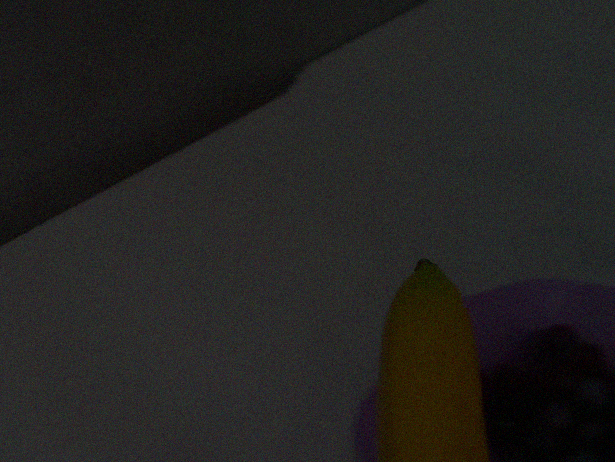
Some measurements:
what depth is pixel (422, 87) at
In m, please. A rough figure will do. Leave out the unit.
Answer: 0.56
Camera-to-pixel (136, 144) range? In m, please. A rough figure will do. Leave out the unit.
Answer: 0.55
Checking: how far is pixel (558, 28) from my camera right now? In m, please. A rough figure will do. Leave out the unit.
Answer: 0.61
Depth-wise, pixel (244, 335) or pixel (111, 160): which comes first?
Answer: pixel (244, 335)
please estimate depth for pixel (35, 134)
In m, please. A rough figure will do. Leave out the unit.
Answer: 0.48
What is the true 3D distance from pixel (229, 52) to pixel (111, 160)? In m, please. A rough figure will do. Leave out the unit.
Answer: 0.15
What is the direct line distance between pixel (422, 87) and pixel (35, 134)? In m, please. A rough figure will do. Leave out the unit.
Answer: 0.35
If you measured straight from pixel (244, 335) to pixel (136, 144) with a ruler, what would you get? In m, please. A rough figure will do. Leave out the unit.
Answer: 0.25
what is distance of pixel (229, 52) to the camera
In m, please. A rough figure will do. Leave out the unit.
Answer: 0.56
